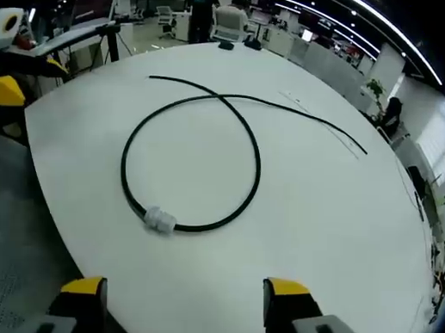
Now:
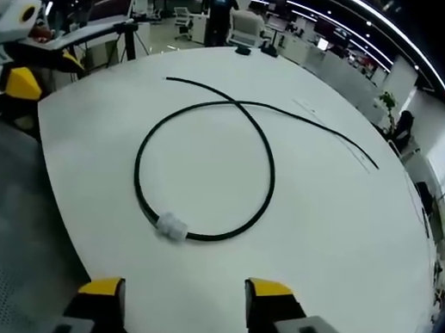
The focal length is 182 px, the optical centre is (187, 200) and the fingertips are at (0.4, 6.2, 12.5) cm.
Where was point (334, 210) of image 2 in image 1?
[323, 196]
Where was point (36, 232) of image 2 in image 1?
[28, 236]
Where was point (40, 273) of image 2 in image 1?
[33, 275]
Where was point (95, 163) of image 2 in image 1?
[83, 164]
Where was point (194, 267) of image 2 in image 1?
[184, 258]
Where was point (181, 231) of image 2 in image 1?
[168, 224]
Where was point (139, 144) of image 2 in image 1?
[124, 143]
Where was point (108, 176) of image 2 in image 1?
[96, 176]
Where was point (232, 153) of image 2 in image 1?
[217, 146]
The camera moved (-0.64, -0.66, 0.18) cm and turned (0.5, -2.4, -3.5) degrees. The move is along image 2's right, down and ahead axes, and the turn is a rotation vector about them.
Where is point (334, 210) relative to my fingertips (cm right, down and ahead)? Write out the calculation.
Same point in image 1: (323, 196)
Lens distortion: too large to triangulate
Depth ~ 22.1 cm
Right of the camera ~ 23.5 cm
Down from the camera ~ 1.6 cm
Offset = (right, down, depth) - fingertips = (23.5, 1.6, 22.1) - (0.4, 6.2, 12.5) = (23.1, -4.6, 9.6) cm
Between the fingers? no
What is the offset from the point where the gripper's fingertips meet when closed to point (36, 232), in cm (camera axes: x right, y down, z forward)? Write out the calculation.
Same point in image 1: (28, 236)
Lens distortion: too large to triangulate
Depth ~ 16.5 cm
Right of the camera ~ -18.7 cm
Down from the camera ~ 4.0 cm
Offset = (right, down, depth) - fingertips = (-18.7, 4.0, 16.5) - (0.4, 6.2, 12.5) = (-19.1, -2.2, 4.0) cm
Between the fingers? no
